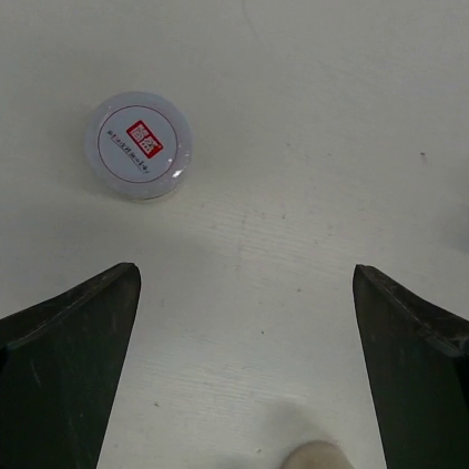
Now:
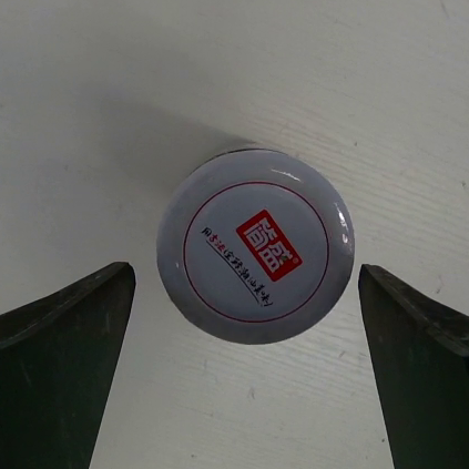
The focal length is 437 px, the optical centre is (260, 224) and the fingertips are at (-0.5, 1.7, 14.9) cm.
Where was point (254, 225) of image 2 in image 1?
[135, 128]
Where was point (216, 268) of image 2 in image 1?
[117, 154]
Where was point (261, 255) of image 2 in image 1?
[140, 144]
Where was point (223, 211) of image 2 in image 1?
[118, 120]
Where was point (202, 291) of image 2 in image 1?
[110, 167]
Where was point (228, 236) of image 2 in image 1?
[122, 134]
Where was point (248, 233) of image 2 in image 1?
[132, 132]
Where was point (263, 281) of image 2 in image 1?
[143, 158]
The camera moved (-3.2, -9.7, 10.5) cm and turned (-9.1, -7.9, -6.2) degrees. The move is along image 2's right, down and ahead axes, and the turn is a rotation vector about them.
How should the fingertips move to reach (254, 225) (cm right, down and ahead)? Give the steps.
In image 1: (135, 128)
Lens distortion: small
With the camera's turn undone = (135, 128) rotated by (9.1, 7.9, 6.2) degrees = (208, 46)
Shift in y = 46 - 225 = -179 px
Pixels from centre = 46 - 224 = -178 px
Depth = (focal length * move down - pixels from centre * move ahead) / shift = (437 * (-9.7) - (-178) * 10.5) / (-179) = (-4238.9 - (-1869)) / (-179) = -2369.9 / (-179) = 13.2 cm
Right of the camera = (x - centre x) * depth / focal length = (254 - 260) * 13.2 / 437 = -0.2 cm
Down from the camera = (y - centre y) * depth / focal length = (225 - 224) * 13.2 / 437 = 0.0 cm
Offset = (right, down, depth) - fingertips = (-0.2, 0.0, 13.2) - (-0.5, 1.7, 14.9) = (0.3, -1.7, -1.7) cm
Would the fingertips close on that exact spot? no
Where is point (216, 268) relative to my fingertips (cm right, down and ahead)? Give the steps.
In image 1: (117, 154)
Lens distortion: small
With the camera's turn undone = (117, 154) rotated by (9.1, 7.9, 6.2) degrees = (189, 72)
Shift in y = 72 - 268 = -196 px
Pixels from centre = 72 - 224 = -152 px
Depth = (focal length * move down - pixels from centre * move ahead) / shift = (437 * (-9.7) - (-152) * 10.5) / (-196) = (-4238.9 - (-1596)) / (-196) = -2642.9 / (-196) = 13.5 cm
Right of the camera = (x - centre x) * depth / focal length = (216 - 260) * 13.5 / 437 = -1.4 cm
Down from the camera = (y - centre y) * depth / focal length = (268 - 224) * 13.5 / 437 = 1.4 cm
Offset = (right, down, depth) - fingertips = (-1.4, 1.4, 13.5) - (-0.5, 1.7, 14.9) = (-0.9, -0.3, -1.4) cm
Would the fingertips close on that exact spot? maybe
